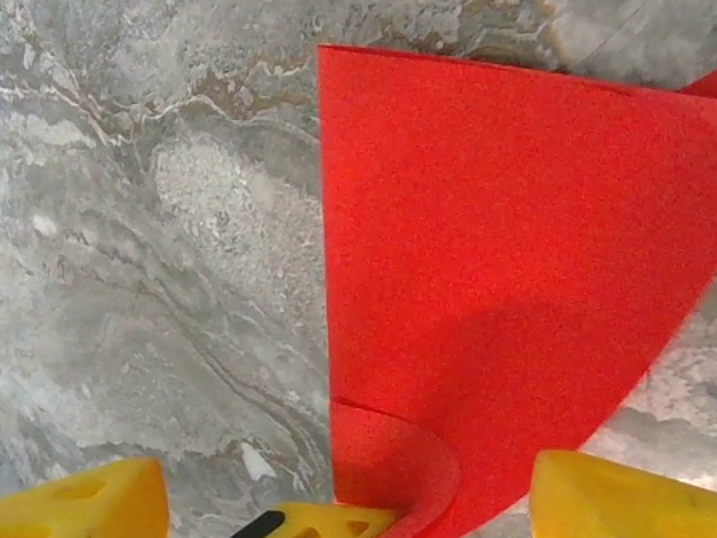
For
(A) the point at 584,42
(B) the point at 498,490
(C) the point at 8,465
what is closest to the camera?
(A) the point at 584,42

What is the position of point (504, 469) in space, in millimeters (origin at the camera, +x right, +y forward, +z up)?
(37, 158, -50)

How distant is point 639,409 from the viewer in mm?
131

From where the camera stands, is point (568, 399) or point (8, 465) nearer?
point (568, 399)

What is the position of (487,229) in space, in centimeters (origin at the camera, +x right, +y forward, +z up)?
(2.7, 13.4, 0.8)

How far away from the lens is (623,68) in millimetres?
108

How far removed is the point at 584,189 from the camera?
11.7 centimetres

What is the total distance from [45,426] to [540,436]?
0.469m

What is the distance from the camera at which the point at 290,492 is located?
0.822 ft

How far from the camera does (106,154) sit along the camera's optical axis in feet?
0.828

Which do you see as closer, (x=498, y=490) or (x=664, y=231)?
(x=664, y=231)

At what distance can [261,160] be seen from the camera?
18.5 centimetres

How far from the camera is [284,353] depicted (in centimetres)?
21.6

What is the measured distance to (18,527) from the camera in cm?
7.1

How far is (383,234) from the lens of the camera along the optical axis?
15.3cm

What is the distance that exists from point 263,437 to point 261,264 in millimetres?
82

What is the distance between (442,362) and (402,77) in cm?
7.0

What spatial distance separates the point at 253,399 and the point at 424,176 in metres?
0.138

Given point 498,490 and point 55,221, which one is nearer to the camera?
point 498,490

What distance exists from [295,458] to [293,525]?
5.1cm

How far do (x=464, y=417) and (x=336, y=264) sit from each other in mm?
51

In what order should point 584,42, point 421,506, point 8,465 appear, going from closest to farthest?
point 584,42 → point 421,506 → point 8,465

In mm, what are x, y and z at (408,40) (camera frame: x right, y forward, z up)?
(11, 135, 50)
